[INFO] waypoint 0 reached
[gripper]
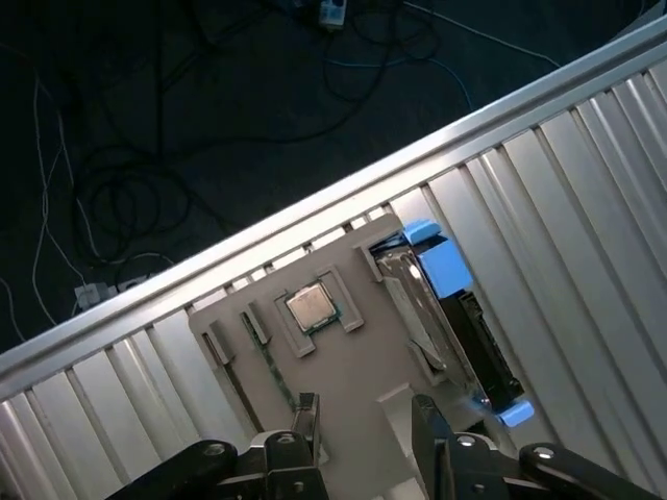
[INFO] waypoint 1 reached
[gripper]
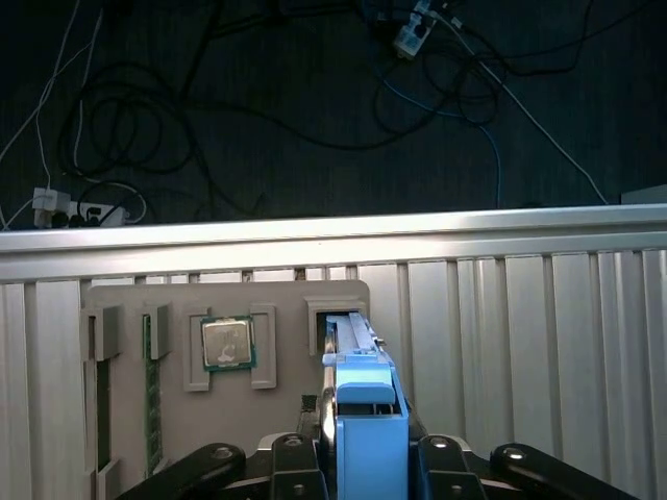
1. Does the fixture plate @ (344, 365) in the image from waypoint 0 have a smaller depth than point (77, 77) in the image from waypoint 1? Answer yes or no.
Yes
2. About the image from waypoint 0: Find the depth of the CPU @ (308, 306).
351 mm
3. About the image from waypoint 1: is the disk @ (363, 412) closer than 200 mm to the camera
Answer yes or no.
Yes
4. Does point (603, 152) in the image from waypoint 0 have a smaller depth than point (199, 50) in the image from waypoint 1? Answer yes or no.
Yes
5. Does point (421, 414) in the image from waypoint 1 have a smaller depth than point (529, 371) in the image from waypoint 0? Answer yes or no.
Yes
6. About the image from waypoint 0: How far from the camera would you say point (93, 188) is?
1184 mm
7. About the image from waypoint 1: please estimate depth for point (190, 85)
1142 mm
